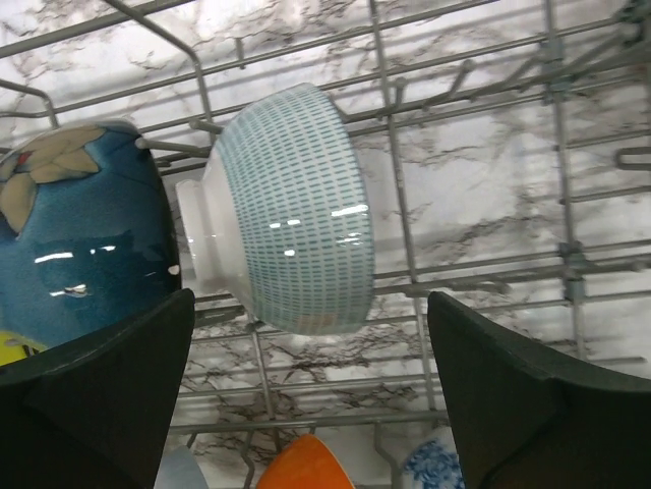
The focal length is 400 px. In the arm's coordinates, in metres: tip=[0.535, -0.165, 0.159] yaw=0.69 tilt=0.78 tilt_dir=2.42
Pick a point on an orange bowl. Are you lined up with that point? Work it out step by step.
Orange bowl: pixel (306, 466)
Where the gripper would land, going straight down: (310, 300)
Error right in the image ≈ -0.015 m
Error up in the image ≈ -0.106 m
Image right, in the arm's axes = (cos(yaw), sin(yaw)) = (cos(0.69), sin(0.69)) = (0.771, 0.637)
Image up, in the arm's axes = (-sin(yaw), cos(yaw)) = (-0.637, 0.771)
Move = error right × image right + error up × image up = -0.015 × (0.771, 0.637) + (-0.106) × (-0.637, 0.771) = (0.056, -0.091) m
New position = tip + move = (0.535, -0.165) + (0.056, -0.091) = (0.591, -0.256) m
Length of the move = √(0.056² + (-0.091)²) = 0.107 m
Lined up (within 0.02 m)? 0.107 ≥ 0.02, so no
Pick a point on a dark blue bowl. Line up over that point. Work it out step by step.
Dark blue bowl: pixel (89, 252)
Where the gripper would land, going straight down: (310, 300)
Error right in the image ≈ -0.085 m
Error up in the image ≈ 0.017 m
Image right, in the arm's axes = (cos(yaw), sin(yaw)) = (cos(0.69), sin(0.69)) = (0.771, 0.637)
Image up, in the arm's axes = (-sin(yaw), cos(yaw)) = (-0.637, 0.771)
Move = error right × image right + error up × image up = -0.085 × (0.771, 0.637) + 0.017 × (-0.637, 0.771) = (-0.076, -0.041) m
New position = tip + move = (0.535, -0.165) + (-0.076, -0.041) = (0.459, -0.206) m
Length of the move = √((-0.076)² + (-0.041)²) = 0.086 m
Lined up before the move (within 0.02 m)? 0.086 ≥ 0.02, so no
